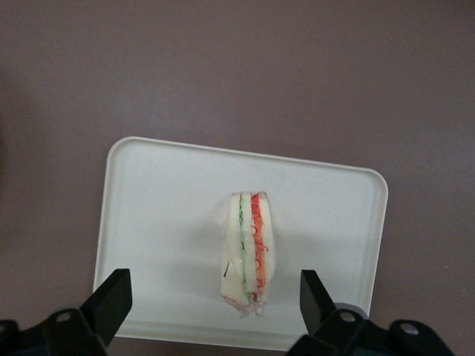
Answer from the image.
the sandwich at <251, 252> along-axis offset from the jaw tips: 15.8 centimeters.
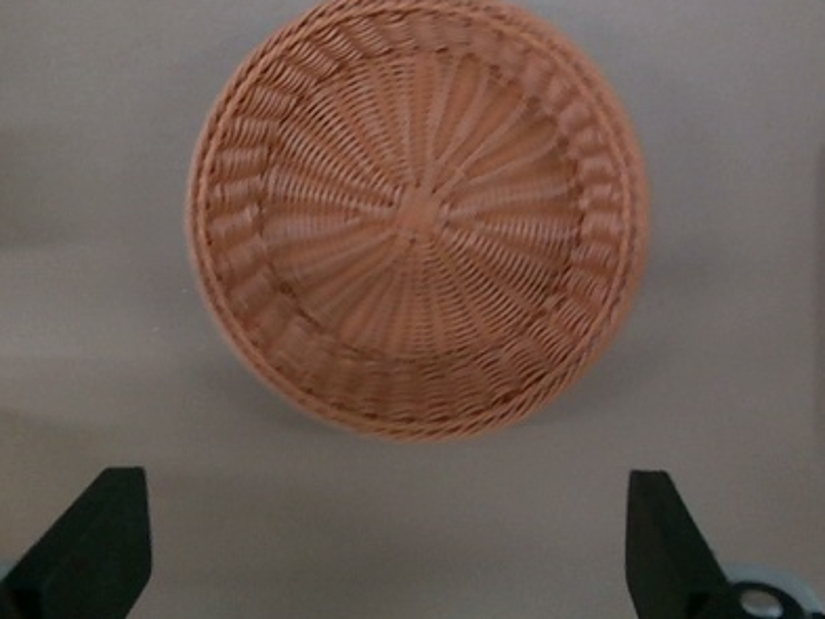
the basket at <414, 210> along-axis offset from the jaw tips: 39.8 centimeters.
